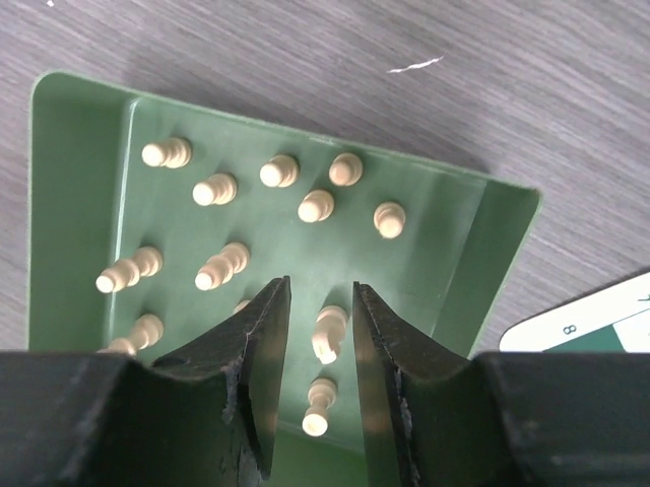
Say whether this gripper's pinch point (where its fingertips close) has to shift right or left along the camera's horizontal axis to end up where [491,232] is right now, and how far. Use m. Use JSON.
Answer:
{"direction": "right", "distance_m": 0.073}

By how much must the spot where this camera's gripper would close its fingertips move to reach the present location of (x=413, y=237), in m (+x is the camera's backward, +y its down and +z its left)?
(-0.056, -0.021, -0.048)

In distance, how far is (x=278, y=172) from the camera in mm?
179

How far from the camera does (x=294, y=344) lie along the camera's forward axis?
0.232 m

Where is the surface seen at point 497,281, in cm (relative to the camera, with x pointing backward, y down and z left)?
(-14.6, 1.4, -6.3)

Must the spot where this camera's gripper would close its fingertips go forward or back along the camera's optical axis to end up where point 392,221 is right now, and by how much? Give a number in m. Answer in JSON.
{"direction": "forward", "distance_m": 0.029}

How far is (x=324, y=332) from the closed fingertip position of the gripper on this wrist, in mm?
50

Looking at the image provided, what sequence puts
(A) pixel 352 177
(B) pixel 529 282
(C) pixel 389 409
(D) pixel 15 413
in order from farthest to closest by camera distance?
(B) pixel 529 282 > (A) pixel 352 177 > (C) pixel 389 409 > (D) pixel 15 413

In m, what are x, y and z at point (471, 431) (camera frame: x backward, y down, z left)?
(-0.038, 0.018, -0.014)

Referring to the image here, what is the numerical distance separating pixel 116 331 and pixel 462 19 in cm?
25.6

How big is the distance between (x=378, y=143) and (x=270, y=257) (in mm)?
83

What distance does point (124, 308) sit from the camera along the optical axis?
24.1 cm

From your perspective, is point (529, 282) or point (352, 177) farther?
point (529, 282)

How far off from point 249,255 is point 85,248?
8.4 centimetres

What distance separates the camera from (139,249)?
223 mm

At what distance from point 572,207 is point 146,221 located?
0.734 feet

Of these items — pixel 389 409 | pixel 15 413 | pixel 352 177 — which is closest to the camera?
pixel 15 413

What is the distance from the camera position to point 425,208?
200 mm

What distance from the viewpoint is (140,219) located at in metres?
0.225

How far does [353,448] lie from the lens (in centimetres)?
24.3

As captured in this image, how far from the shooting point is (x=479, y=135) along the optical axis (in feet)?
0.621

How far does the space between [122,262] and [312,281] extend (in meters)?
0.099

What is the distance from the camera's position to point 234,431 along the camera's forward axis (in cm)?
6.4

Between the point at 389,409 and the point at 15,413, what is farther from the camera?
the point at 389,409

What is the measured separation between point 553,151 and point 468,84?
51 mm

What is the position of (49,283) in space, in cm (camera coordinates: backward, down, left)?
(-18.7, 1.9, 13.2)

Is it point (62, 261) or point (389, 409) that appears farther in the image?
point (62, 261)
